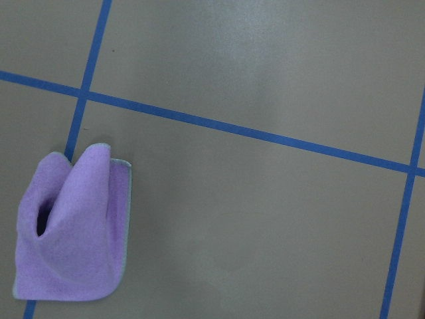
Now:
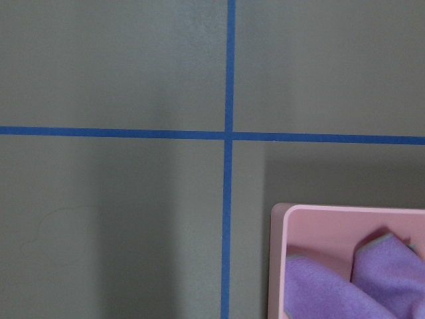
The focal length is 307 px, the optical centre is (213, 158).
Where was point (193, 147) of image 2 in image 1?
[377, 175]
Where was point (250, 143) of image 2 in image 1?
out of view
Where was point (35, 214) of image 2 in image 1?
[207, 212]
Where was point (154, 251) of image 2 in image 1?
[321, 273]
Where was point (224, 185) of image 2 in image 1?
[401, 219]
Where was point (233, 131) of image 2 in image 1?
[418, 166]
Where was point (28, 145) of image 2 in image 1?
[212, 139]
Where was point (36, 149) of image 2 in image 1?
[220, 145]
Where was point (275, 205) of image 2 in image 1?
out of view
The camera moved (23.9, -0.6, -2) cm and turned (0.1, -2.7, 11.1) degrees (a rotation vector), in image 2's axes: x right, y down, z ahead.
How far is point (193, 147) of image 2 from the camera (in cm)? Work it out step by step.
Match in image 1: (377, 175)
Lens distortion: small
Corrected for the turn = (377, 175) rotated by (-0.1, 2.7, -11.1) degrees = (396, 142)
Disparity in x = 396 - 193 = 203 px
Pixels from centre = 396 - 213 = 183 px
Depth = (focal length * move right - pixels from centre * move ahead) / disparity = (307 * 23.9 - 183 * (-2)) / 203 = (7337.3 - (-366)) / 203 = 7703.3 / 203 = 37.9 cm
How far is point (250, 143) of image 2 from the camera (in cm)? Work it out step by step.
Match in image 1: out of view, so can't triangulate
Depth by eye: about 37.9 cm
